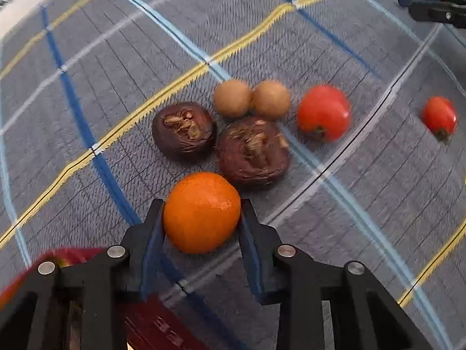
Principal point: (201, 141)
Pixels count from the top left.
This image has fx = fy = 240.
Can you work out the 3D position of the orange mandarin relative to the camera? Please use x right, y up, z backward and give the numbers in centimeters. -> [0.0, -2.8, -9.7]
